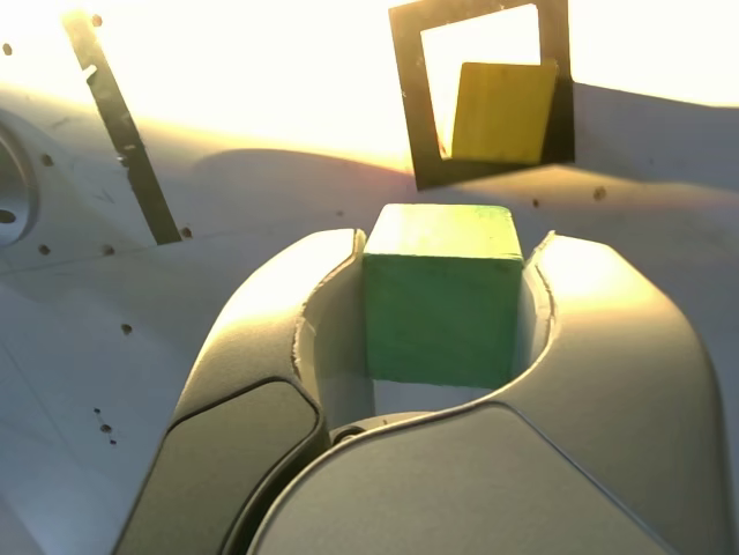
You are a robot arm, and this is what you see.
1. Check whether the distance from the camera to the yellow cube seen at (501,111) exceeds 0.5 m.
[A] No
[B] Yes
A
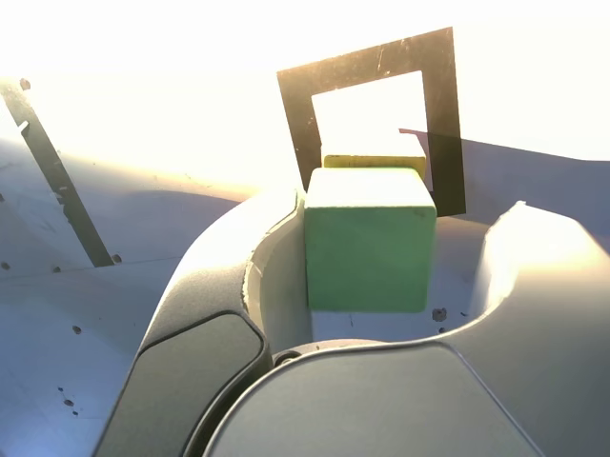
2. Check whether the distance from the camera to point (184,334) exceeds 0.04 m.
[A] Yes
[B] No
A
